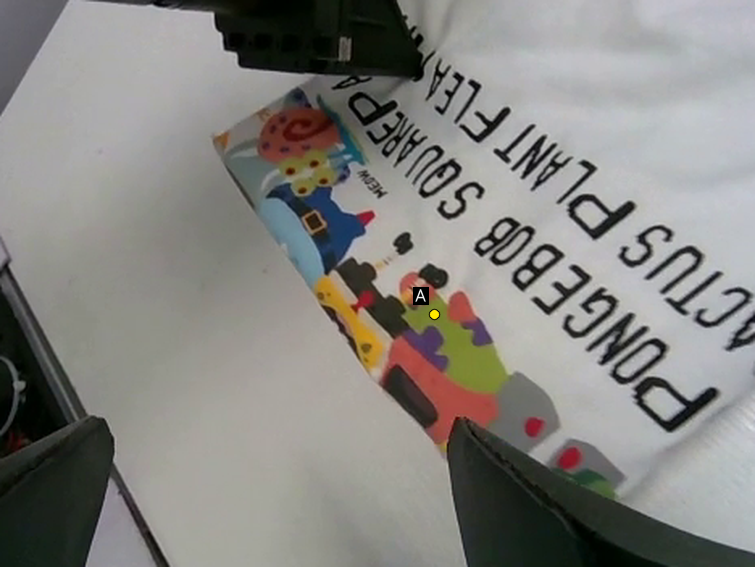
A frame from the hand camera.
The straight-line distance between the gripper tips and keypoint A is 19 cm.
